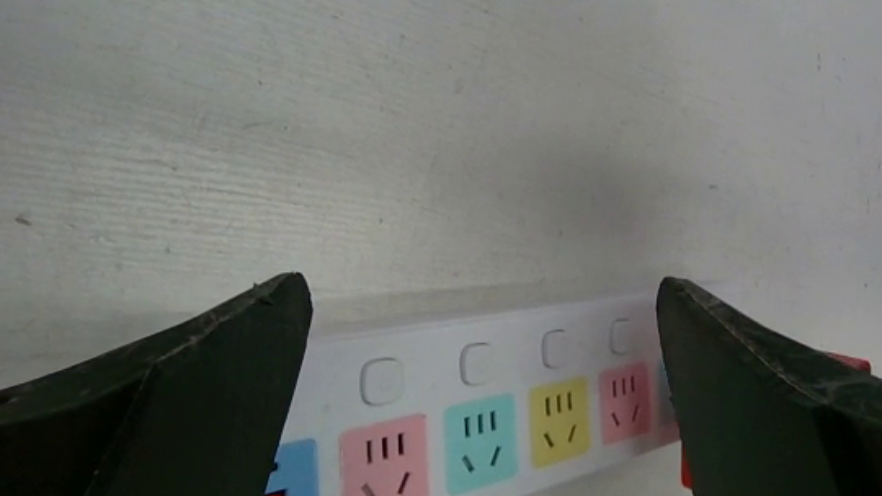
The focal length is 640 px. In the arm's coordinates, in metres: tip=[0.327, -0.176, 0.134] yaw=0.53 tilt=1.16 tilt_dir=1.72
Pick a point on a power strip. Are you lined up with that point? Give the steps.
Power strip: pixel (427, 425)
Going straight down, the gripper lands at: (289, 297)
Error right in the picture ≈ 0.043 m
Error up in the picture ≈ -0.047 m
Picture right, in the arm's axes = (cos(yaw), sin(yaw)) = (cos(0.53), sin(0.53)) = (0.863, 0.506)
Picture up, in the arm's axes = (-sin(yaw), cos(yaw)) = (-0.506, 0.863)
Move = error right × picture right + error up × picture up = 0.043 × (0.863, 0.506) + (-0.047) × (-0.506, 0.863) = (0.061, -0.019) m
Target = tip + move = (0.327, -0.176) + (0.061, -0.019) = (0.388, -0.195) m
Length of the move = √(0.061² + (-0.019)²) = 0.064 m
Lined up (within 0.02 m)? 0.064 ≥ 0.02, so no
